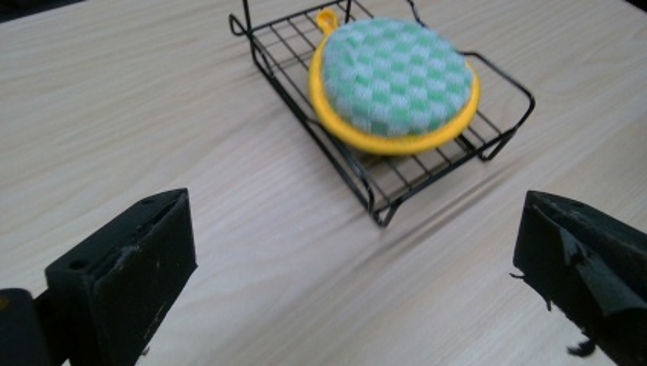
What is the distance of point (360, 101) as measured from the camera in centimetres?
20.5

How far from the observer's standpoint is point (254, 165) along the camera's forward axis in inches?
10.01

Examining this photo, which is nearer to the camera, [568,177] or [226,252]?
[226,252]

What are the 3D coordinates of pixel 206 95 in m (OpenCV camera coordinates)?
(-0.102, -0.077, 0.289)

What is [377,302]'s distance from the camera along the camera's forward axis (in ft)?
0.68

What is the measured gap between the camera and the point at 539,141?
0.916ft

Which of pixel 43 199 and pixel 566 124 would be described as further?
pixel 566 124

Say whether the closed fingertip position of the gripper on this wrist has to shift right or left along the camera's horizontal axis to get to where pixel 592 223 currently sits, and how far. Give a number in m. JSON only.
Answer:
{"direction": "right", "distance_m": 0.048}

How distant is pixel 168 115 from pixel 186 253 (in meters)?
0.22

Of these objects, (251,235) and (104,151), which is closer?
(251,235)

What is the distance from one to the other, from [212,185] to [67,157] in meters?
0.12

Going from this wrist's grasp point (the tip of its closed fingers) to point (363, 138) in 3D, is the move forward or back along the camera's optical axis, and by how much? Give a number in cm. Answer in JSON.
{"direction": "forward", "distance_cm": 9.8}

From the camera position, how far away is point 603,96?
0.31 m

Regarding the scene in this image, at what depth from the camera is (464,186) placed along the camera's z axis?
25.3 centimetres

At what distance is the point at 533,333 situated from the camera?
0.20 m

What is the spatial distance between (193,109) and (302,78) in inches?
3.95

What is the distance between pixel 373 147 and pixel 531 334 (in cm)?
15.2

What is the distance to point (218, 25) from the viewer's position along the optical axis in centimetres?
33.8

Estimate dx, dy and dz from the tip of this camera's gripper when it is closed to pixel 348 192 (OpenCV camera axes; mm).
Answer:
(9, 0, 132)

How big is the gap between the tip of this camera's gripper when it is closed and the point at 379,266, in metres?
0.12

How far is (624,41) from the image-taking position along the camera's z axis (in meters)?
0.35

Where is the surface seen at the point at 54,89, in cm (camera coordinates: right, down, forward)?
(-23.3, -8.1, 28.4)

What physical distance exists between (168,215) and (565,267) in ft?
0.30

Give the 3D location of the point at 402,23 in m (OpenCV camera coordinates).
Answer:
(0.058, -0.119, 0.246)

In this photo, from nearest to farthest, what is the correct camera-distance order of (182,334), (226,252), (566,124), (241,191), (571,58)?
(182,334), (226,252), (241,191), (566,124), (571,58)

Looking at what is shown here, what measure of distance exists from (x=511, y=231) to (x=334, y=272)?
13.1 cm

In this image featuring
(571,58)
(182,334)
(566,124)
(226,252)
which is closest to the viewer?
(182,334)
